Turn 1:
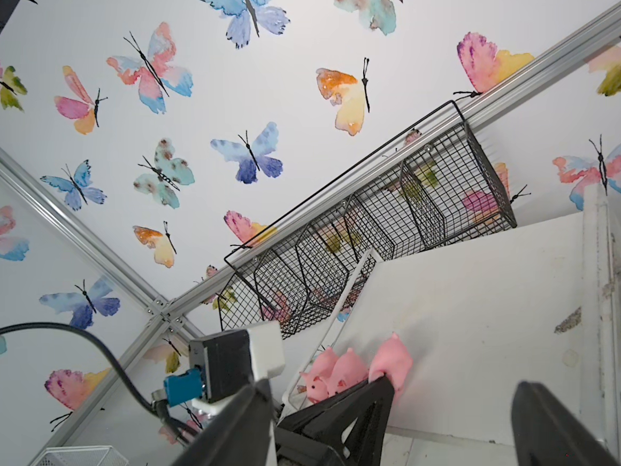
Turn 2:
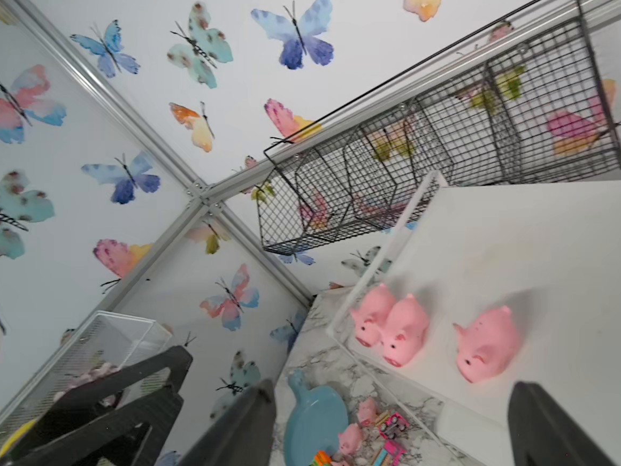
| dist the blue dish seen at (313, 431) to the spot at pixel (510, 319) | 61 cm. |
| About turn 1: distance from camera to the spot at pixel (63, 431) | 79 cm. |
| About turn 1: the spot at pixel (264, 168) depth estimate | 70 cm. |
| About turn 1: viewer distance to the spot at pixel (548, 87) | 46 cm. |
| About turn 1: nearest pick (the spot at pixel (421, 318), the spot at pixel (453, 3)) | The spot at pixel (421, 318). |
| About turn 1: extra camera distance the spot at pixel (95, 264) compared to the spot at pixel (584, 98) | 50 cm. |
